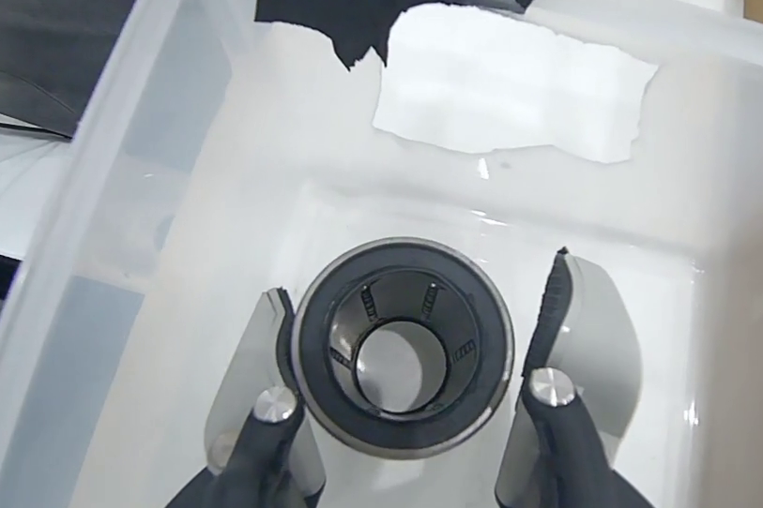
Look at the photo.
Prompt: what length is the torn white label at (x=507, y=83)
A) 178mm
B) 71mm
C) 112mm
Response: B

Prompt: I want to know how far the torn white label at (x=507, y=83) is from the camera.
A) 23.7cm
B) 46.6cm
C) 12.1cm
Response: C

